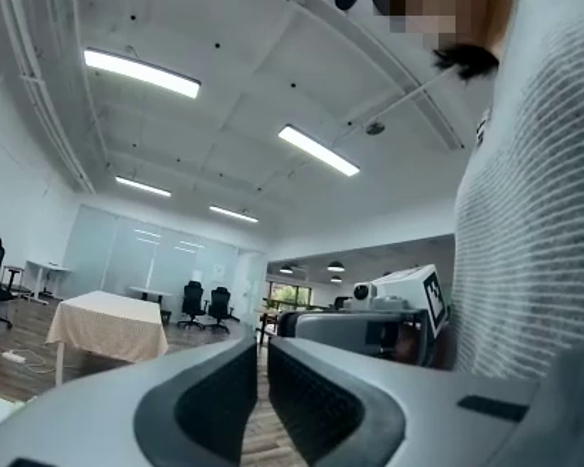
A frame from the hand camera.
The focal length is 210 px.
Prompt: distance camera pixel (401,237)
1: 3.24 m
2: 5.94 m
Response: 1

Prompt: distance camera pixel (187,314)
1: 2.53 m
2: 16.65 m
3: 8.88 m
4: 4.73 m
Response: 4

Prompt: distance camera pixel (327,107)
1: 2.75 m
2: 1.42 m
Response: 1

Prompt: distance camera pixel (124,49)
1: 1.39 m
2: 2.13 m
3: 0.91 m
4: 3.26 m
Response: 1

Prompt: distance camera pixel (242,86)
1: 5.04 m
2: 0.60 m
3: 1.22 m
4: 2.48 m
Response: 4

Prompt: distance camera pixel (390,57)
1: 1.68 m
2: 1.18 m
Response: 1

